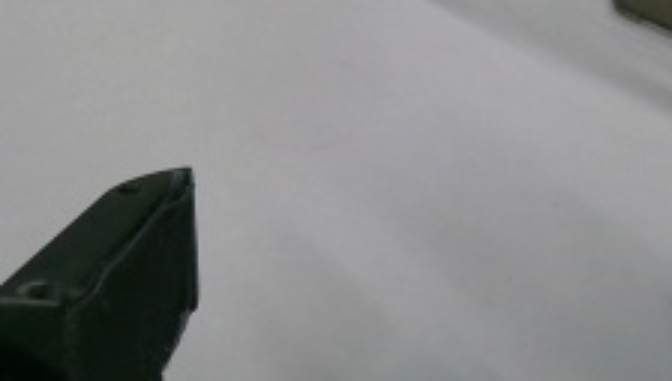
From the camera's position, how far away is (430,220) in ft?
0.540

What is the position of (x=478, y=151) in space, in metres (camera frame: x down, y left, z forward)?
(-0.011, -0.039, 0.176)

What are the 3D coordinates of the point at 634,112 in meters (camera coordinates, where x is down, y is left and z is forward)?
(-0.022, -0.083, 0.176)

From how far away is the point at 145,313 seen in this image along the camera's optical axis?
79mm

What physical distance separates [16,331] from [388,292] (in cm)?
10.0

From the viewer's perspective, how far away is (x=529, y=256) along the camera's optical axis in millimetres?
153

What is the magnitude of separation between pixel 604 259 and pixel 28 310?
0.126m

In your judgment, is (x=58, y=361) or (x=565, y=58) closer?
(x=58, y=361)

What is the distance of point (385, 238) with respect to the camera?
0.535 feet

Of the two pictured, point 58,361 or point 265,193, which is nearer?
point 58,361

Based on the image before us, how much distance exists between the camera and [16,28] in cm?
25.2

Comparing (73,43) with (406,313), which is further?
(73,43)

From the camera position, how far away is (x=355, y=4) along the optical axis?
0.749 ft

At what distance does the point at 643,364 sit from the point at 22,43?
0.229 m

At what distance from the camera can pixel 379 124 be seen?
7.43 inches

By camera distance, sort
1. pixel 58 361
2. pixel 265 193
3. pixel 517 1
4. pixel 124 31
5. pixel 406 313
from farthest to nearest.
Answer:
pixel 124 31
pixel 517 1
pixel 265 193
pixel 406 313
pixel 58 361

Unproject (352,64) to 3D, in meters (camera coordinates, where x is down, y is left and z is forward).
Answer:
(-0.040, -0.006, 0.207)

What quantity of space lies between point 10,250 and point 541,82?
0.513 ft

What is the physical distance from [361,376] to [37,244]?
0.318 feet

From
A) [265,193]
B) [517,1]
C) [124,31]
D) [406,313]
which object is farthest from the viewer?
[124,31]

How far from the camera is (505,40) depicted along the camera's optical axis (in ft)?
0.669

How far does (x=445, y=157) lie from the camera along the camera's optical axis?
17.7cm

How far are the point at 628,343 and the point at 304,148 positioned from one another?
3.86 inches
